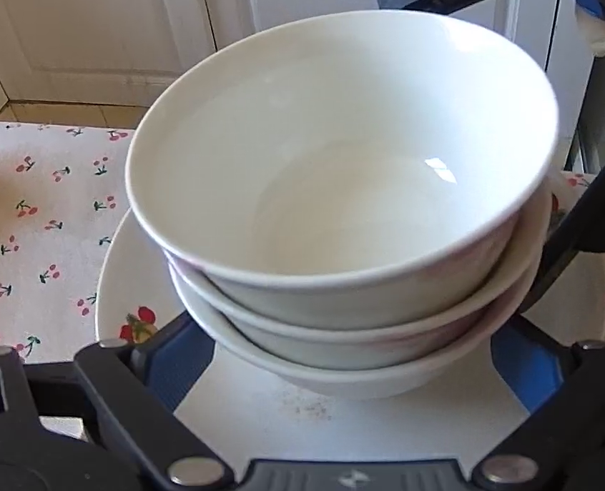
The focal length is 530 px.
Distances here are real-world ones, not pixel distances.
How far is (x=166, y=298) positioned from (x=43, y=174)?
159mm

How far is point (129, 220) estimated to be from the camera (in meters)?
0.20

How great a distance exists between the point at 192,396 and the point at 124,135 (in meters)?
0.18

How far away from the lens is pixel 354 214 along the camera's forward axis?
15.3 cm

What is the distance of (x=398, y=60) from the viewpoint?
0.499ft

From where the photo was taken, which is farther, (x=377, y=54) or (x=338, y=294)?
(x=377, y=54)

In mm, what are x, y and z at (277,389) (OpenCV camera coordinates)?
(-10, 56, 203)

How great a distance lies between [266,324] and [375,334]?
0.02m

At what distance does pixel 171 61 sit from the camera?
96.3 cm

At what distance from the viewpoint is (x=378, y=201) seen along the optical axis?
6.07 inches

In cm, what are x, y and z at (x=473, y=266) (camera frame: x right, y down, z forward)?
(3.3, 0.4, 9.8)

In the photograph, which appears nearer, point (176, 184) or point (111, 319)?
point (176, 184)

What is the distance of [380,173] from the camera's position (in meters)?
0.16

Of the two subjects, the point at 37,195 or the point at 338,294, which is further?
the point at 37,195

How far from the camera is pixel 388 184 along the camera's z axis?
0.513 feet

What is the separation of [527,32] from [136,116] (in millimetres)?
813

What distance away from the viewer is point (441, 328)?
4.12 inches

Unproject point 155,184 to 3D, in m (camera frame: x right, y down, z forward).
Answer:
(-0.036, -0.014, 0.126)

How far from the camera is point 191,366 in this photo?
0.12m

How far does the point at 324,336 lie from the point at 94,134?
27.5cm

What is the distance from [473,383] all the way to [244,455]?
0.09 m

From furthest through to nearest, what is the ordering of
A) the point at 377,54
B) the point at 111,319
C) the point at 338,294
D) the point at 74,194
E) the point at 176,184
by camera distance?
1. the point at 74,194
2. the point at 111,319
3. the point at 377,54
4. the point at 176,184
5. the point at 338,294

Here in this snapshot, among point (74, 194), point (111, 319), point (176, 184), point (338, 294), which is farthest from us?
point (74, 194)
